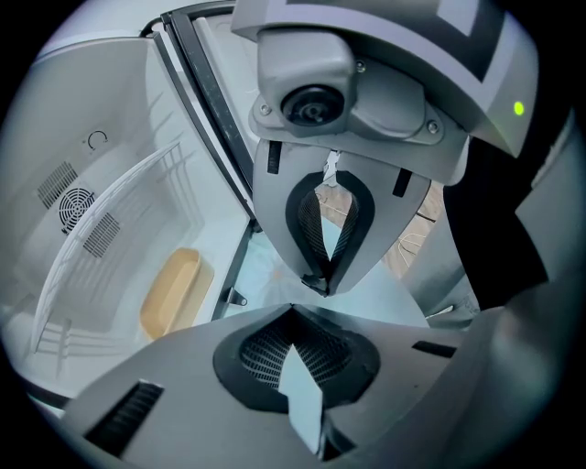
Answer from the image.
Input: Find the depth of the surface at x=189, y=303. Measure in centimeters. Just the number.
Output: 17.6
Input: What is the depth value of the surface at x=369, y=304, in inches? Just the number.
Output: 7.3
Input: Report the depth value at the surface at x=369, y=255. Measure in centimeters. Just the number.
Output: 9.2
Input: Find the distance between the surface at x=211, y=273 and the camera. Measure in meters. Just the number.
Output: 0.230
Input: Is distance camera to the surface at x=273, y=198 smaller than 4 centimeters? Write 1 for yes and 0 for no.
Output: 0
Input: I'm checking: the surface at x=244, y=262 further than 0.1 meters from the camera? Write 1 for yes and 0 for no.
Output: 1
